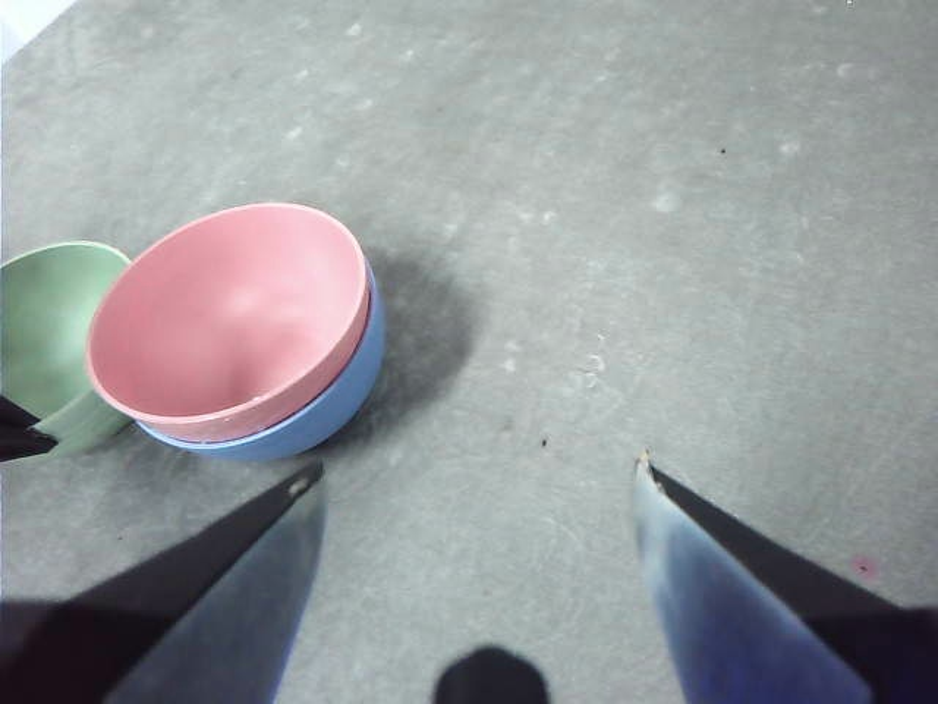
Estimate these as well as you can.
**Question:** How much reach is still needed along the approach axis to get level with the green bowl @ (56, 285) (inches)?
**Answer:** about 12 in

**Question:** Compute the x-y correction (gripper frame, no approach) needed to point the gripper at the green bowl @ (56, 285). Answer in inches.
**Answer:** 11 in left, 2 in down

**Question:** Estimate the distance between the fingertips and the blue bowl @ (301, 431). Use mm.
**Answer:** about 216 mm

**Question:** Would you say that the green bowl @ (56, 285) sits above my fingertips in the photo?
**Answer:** yes

